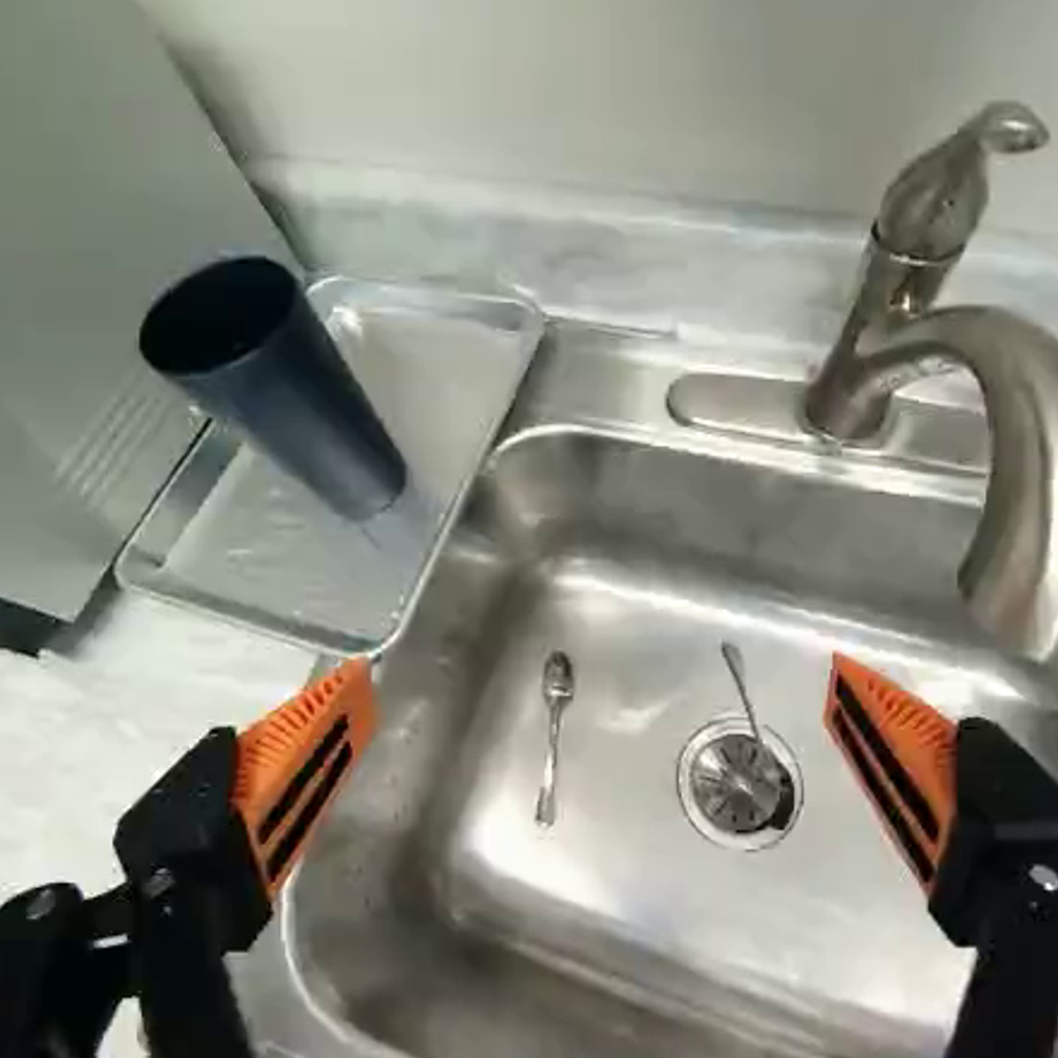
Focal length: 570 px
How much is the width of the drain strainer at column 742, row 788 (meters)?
0.108
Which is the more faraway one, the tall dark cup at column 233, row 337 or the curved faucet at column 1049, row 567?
tall dark cup
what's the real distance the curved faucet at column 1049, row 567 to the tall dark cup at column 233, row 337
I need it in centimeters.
42.2
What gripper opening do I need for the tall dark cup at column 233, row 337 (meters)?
0.072
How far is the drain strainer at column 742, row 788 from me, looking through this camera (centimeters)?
52.5
